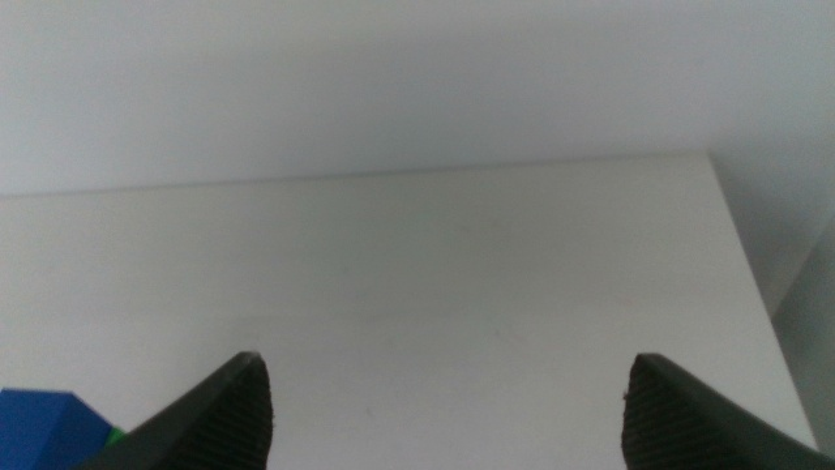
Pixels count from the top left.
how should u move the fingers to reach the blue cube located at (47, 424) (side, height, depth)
235 millimeters to the left; 165 millimeters down; 199 millimeters forward
